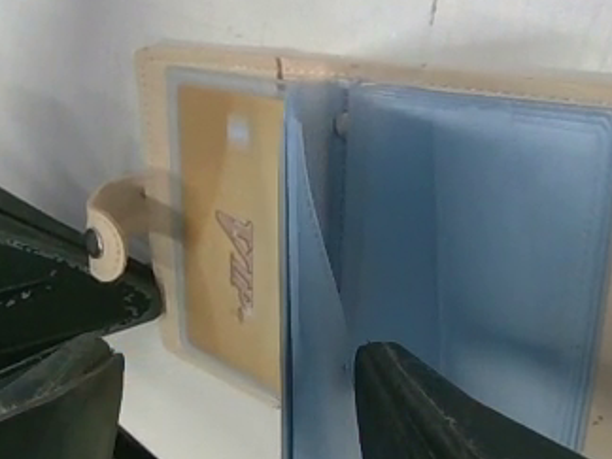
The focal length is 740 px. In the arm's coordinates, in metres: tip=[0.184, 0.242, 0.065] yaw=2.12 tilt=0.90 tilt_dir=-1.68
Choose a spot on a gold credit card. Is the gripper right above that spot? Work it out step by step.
Gold credit card: pixel (229, 131)
Spot straight below the gripper: (385, 279)
Error right in the picture ~ -0.054 m
Error up in the picture ~ 0.028 m
Picture right, in the arm's axes = (cos(yaw), sin(yaw)) = (cos(2.12), sin(2.12)) = (-0.522, 0.853)
Picture up, in the arm's axes = (-sin(yaw), cos(yaw)) = (-0.853, -0.522)
Move = error right * picture right + error up * picture up = -0.054 * (-0.522, 0.853) + 0.028 * (-0.853, -0.522) = (0.004, -0.061) m
Target = tip + move = (0.184, 0.242) + (0.004, -0.061) = (0.188, 0.181) m
Length of the move = sqrt(0.004**2 + (-0.061)**2) = 0.061 m
Lined up (within 0.02 m)? 0.061 >= 0.02, so no
